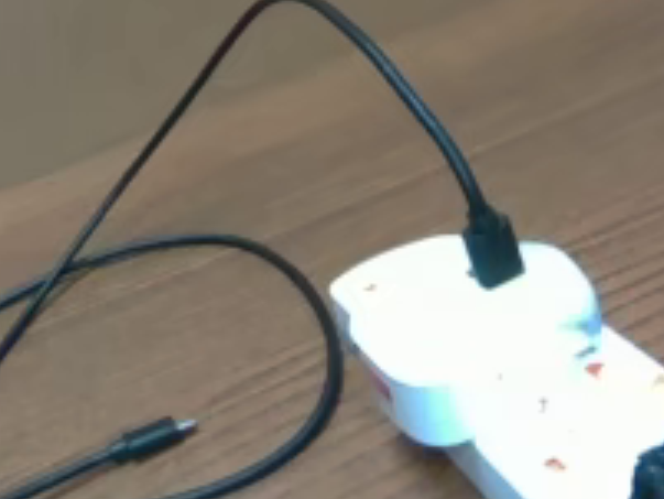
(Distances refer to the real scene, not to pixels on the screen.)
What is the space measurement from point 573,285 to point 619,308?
0.270 ft

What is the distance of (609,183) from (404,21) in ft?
0.79

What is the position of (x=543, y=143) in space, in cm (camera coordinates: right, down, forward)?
(9.4, -5.0, 52.5)

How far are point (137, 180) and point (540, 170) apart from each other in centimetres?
21.3

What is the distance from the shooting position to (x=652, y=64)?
56.7 centimetres

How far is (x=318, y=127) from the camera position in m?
0.59

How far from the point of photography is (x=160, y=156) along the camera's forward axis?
60.4cm

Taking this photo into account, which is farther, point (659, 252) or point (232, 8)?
point (232, 8)

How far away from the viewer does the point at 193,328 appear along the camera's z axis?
1.506 ft

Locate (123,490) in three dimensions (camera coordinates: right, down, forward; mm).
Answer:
(-74, 85, 384)

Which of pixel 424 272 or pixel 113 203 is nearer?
pixel 424 272

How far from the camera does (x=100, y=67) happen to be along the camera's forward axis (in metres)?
0.61

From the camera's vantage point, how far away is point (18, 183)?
623mm

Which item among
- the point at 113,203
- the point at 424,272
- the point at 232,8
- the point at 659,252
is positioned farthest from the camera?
the point at 232,8

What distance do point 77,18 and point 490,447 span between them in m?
0.37

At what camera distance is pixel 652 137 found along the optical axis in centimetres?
51.0

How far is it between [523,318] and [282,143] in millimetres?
276

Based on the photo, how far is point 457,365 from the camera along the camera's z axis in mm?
330

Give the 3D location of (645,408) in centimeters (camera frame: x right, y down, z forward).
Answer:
(8.6, 4.4, 33.6)

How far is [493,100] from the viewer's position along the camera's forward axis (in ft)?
1.88

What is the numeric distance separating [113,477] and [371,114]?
273 millimetres

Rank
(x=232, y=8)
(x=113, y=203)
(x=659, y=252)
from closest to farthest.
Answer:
(x=659, y=252) → (x=113, y=203) → (x=232, y=8)

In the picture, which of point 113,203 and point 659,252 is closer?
point 659,252
